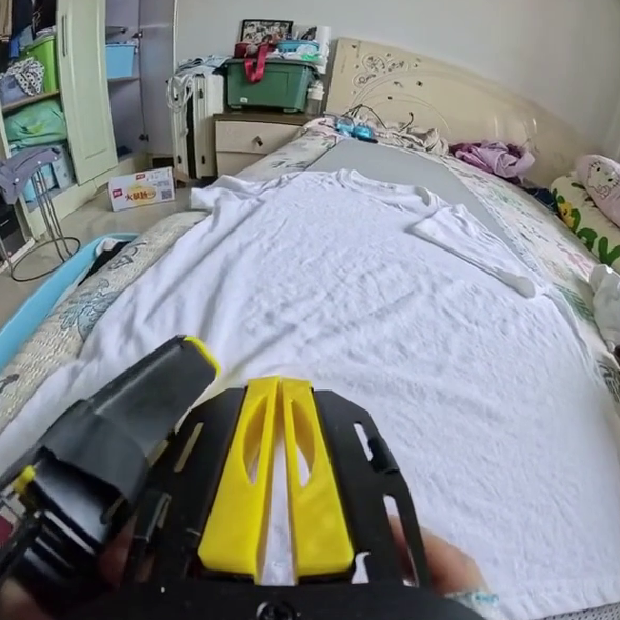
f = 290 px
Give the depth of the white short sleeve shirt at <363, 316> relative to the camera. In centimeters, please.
25.5 cm

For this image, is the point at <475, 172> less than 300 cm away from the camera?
Yes

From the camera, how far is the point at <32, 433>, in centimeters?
11.9 cm

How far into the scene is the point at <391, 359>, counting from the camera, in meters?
0.221 m

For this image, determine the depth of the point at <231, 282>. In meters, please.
0.264 m

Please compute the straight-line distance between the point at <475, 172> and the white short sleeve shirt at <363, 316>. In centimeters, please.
159.3 cm

